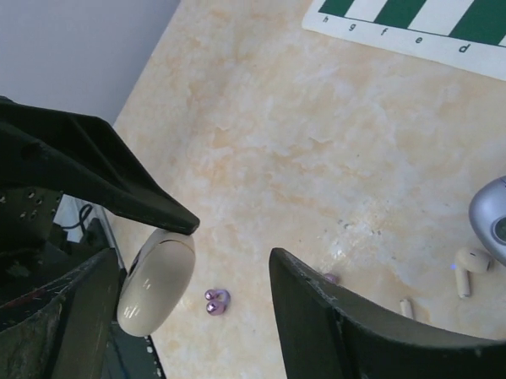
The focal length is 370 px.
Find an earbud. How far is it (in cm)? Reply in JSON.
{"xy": [473, 261], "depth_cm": 22.1}
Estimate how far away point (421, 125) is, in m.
0.277
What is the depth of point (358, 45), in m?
0.339
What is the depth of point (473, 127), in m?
0.250
